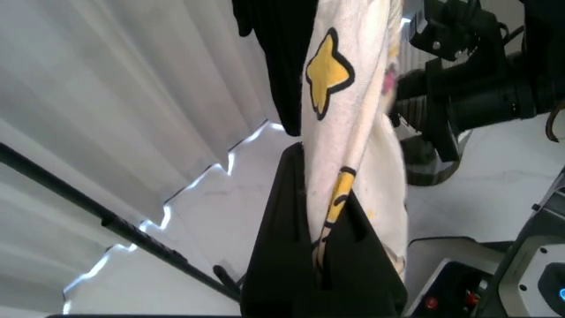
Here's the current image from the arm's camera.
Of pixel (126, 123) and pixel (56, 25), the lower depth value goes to pixel (56, 25).
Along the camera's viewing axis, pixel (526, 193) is 108 cm out.
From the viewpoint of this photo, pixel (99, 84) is 101 cm away.
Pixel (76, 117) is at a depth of 102 cm.
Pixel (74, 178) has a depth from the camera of 108 cm.
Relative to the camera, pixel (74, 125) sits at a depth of 103 cm.
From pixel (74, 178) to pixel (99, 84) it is 37 cm.
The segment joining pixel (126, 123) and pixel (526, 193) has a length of 159 cm.
